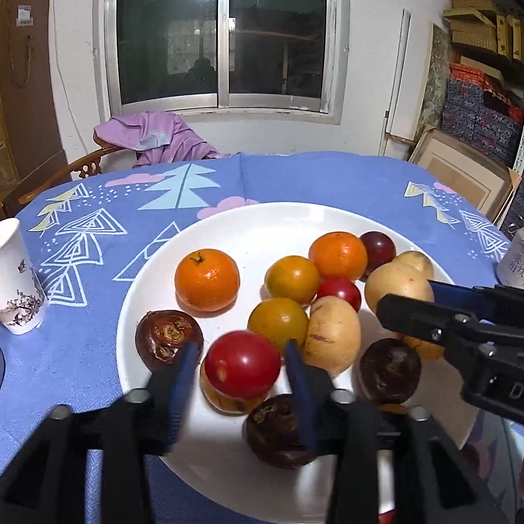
open gripper how much for the red cherry tomato at 242,362? Close to 0.030 m.
What is the distance between the camera and the white plate? That's 0.111 m.
What's the depth of the red cherry tomato at 242,362 in this frame? Roughly 0.098 m from the viewpoint.
Checking: how far is the white plate at 211,457 from the red cherry tomato at 242,362? Roughly 0.061 m in a straight line.
